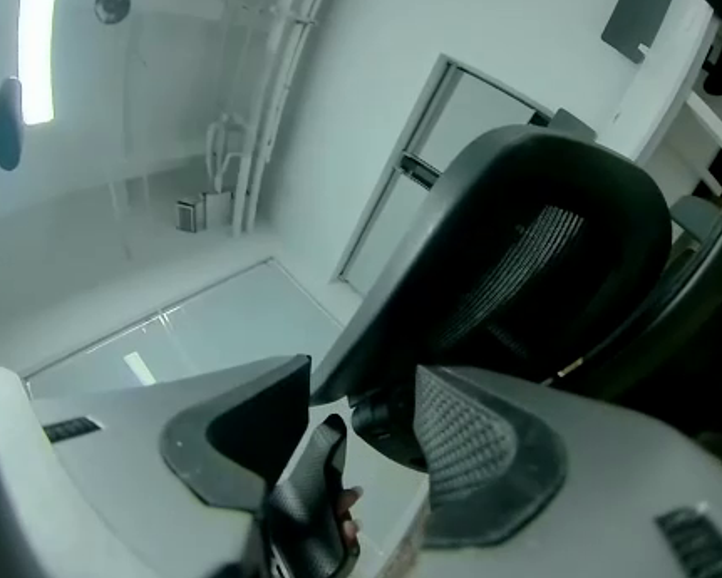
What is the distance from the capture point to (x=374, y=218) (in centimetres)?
204.6

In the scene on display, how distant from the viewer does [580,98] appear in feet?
2.60

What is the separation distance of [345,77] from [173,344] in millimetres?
2330

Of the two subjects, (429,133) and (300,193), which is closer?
(429,133)

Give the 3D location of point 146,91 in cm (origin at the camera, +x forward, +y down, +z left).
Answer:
(128.0, -148.5, 176.8)

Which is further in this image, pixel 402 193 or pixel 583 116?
pixel 402 193

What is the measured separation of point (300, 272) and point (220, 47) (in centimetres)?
220.0

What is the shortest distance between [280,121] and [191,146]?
96.7cm

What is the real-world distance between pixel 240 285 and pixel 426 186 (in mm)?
1772

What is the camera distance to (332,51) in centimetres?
135.6

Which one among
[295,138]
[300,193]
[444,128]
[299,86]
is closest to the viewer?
[444,128]

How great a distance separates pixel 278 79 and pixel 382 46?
2.655 ft

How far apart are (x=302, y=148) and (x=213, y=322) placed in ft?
5.37

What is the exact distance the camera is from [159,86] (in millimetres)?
1327

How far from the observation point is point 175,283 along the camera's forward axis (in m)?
1.89

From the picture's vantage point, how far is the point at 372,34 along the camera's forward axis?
3.796 feet

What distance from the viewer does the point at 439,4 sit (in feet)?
2.83

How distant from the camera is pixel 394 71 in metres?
1.23

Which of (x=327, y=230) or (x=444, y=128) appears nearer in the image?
(x=444, y=128)

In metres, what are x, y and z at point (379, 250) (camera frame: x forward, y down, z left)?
(2.169, -0.328, -0.159)

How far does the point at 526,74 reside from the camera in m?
0.88

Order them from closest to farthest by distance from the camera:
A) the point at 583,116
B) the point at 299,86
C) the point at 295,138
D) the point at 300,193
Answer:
the point at 583,116, the point at 299,86, the point at 295,138, the point at 300,193

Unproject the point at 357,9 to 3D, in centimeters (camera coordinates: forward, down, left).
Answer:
(109.2, -187.9, 2.7)
